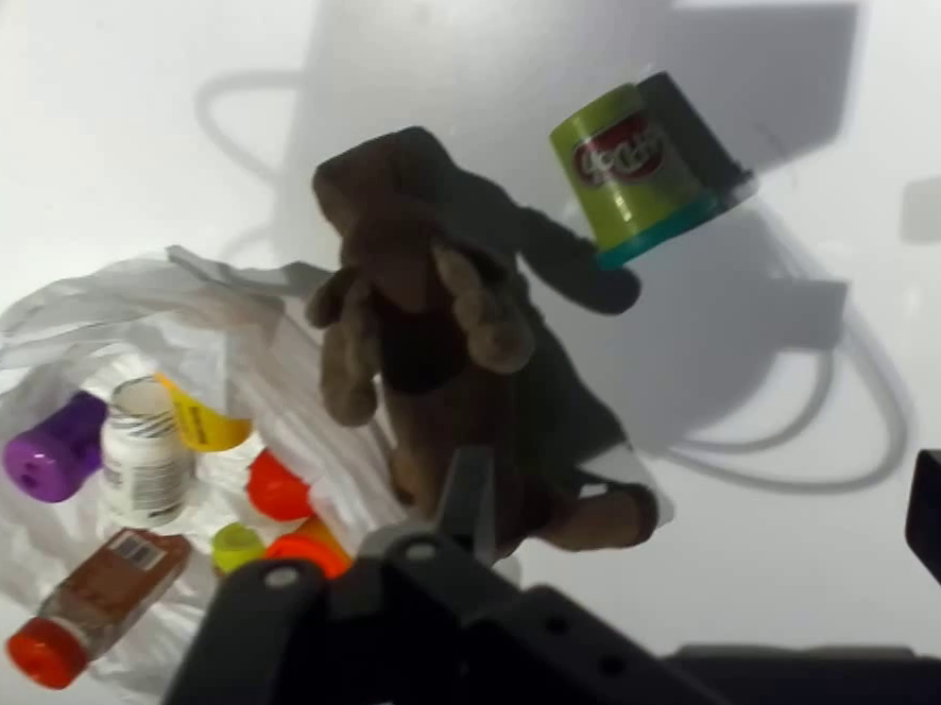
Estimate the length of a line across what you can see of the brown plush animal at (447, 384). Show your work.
Actual span ≈ 18.5 cm
Endpoints: (315, 173), (543, 537)
Span in the image = √((543 − 315)² + (537 − 173)²) = 430 px
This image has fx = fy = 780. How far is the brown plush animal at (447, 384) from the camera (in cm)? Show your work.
Distance from the camera = focal length × actual span ÷ span in the image = 780 × 18.5 ÷ 430 = 33.6 cm
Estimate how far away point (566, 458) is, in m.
0.408
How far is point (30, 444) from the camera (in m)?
0.434
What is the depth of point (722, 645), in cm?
44.7
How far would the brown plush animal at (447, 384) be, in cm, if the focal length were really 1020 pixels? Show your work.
Distance from the camera = focal length × actual span ÷ span in the image = 1020 × 18.5 ÷ 430 = 43.9 cm
